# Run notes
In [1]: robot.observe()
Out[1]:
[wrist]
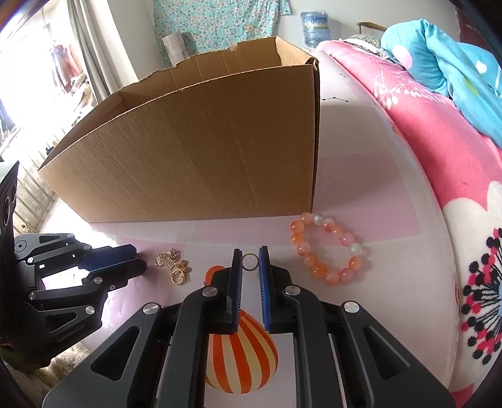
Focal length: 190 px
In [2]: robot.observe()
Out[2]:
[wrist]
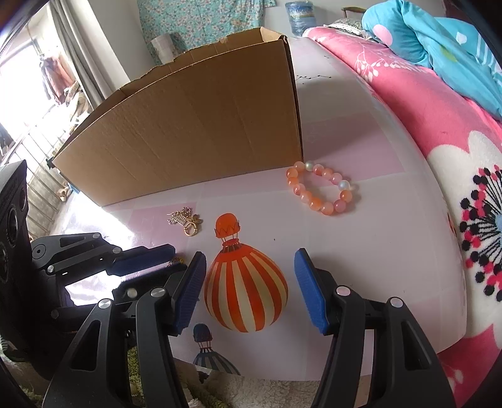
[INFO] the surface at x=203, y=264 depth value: 0.114 meters.
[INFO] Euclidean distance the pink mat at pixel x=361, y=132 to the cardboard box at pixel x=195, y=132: 0.163 meters.
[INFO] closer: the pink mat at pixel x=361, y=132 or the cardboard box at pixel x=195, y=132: The cardboard box.
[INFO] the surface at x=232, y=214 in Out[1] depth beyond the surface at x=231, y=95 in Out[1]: 0.080 meters.
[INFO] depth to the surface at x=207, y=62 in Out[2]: 0.091 meters.
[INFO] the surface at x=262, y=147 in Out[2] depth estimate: 0.154 meters.
